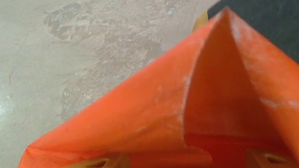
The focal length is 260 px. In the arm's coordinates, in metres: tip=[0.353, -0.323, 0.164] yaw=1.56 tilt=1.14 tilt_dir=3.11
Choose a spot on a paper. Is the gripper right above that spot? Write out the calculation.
Paper: at (138, 107)
Spot straight below the gripper: (185, 160)
Error right in the picture: about -0.014 m
Error up in the picture: about 0.006 m
Picture right, in the arm's axes = (cos(yaw), sin(yaw)) = (cos(1.56), sin(1.56)) = (0.011, 1.000)
Picture up, in the arm's axes = (-sin(yaw), cos(yaw)) = (-1.000, 0.011)
Move = error right * picture right + error up * picture up = -0.014 * (0.011, 1.000) + 0.006 * (-1.000, 0.011) = (-0.006, -0.014) m
Target = tip + move = (0.353, -0.323) + (-0.006, -0.014) = (0.347, -0.337) m
Length of the move = sqrt((-0.006)^2 + (-0.014)^2) = 0.015 m
Lined up (within 0.02 m)? 0.015 < 0.02, so yes
